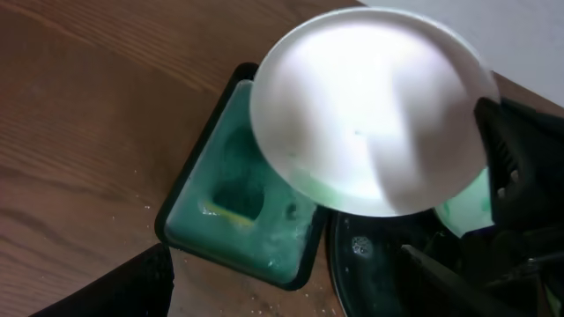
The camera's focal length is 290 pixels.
[request] Could you work out how far sideways the hand has to go to line up with the white plate at column 373, row 80?
A. right 6.6cm
B. left 6.6cm
[reply] A
[request] How far to go forward till I'm level with the white plate at column 373, row 80?
A. 8.8cm
B. 14.6cm
[reply] B
[request] Relative to my gripper, is the rectangular black-rimmed tray at column 245, row 70 on the left or the right?
A. right
B. left
[reply] B
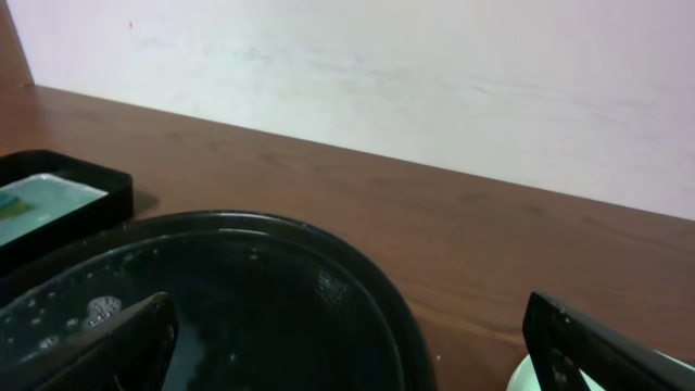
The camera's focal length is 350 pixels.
[request] Could you work out how far sideways the hand has to go to line up with the rectangular black-rimmed tray at column 106, row 211?
A. left 25.6cm
B. right 25.6cm
[reply] A
[request] How far to go forward till I'm level with the rectangular black-rimmed tray at column 106, row 211?
A. 48.8cm
B. 26.0cm
C. 91.6cm
D. 13.8cm
[reply] B
